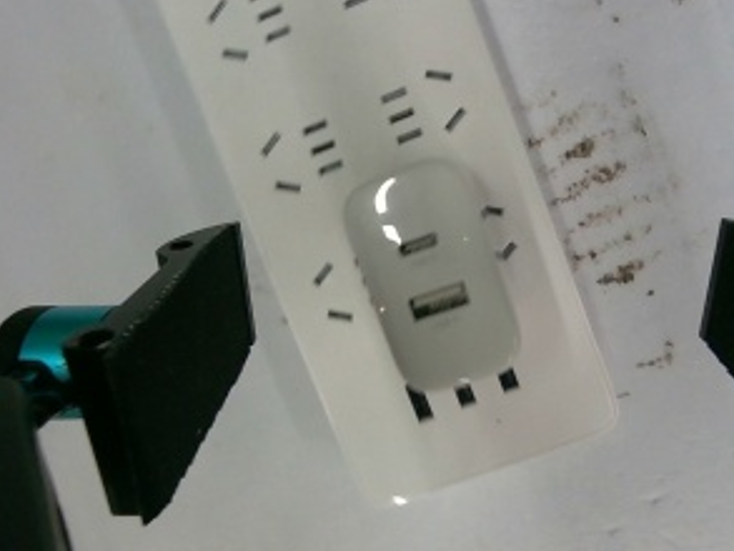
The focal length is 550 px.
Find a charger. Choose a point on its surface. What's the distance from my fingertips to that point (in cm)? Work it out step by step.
Where the fingertips would meet: at (465, 281), depth ≈ 11.2 cm
Charger: at (432, 279), depth ≈ 16.4 cm
Ahead = object depth − fingertip depth = 16.4 − 11.2 = 5.2 cm
Right of the fingertips ≈ -0.6 cm
Down from the fingertips ≈ 0.2 cm
Total distance = √(ahead² + right² + down²) = √(5.2² + (-0.6)² + 0.2²) = 5.2 cm
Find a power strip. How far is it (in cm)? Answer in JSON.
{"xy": [306, 88], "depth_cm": 16.0}
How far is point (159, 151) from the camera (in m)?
0.19
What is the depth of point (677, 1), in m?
0.18
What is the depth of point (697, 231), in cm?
18.6
